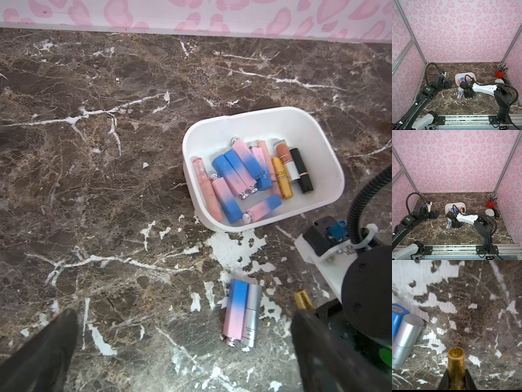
In the approach direction, what's the distance between the fingertips and the storage box at [252, 113] in m? Tell me briefly. About 0.31 m.
Relative to my fingertips, how far to the side is the storage box at [252, 113] in m? Tell me briefly. For the storage box at [252, 113]: 0.11 m right.
From the hand camera, give the storage box at [252, 113]'s vertical offset from the gripper centerline. Answer in m. Tell me briefly. 0.04 m up in the wrist view.
